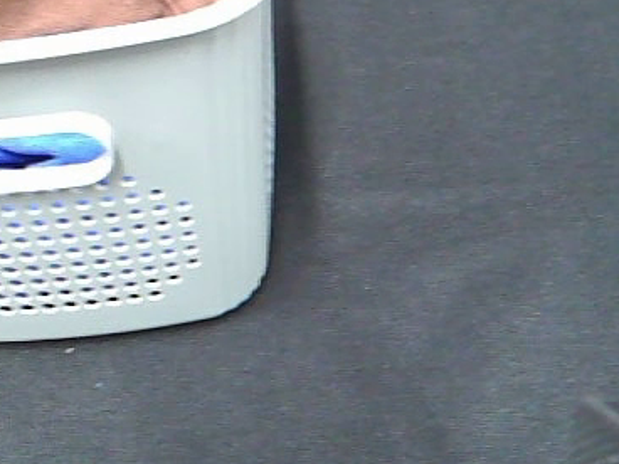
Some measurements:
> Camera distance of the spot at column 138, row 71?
0.29 m.
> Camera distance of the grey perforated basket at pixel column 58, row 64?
0.28 m.
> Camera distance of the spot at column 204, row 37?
0.29 m.
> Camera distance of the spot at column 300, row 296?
0.45 m.
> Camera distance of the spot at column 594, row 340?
0.43 m.
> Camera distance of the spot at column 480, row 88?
0.56 m.
